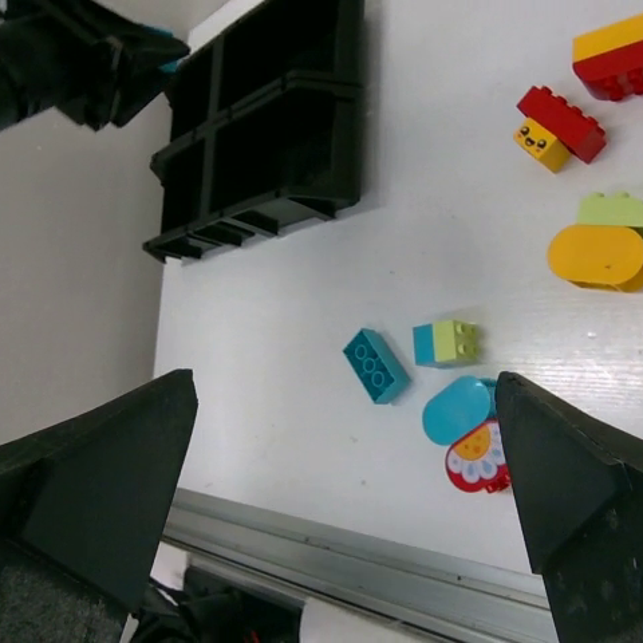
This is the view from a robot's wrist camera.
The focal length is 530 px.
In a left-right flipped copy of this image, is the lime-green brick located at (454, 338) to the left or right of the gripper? left
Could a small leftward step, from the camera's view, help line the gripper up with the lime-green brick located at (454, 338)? no
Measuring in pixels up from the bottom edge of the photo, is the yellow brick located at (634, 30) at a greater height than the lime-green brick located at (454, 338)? yes
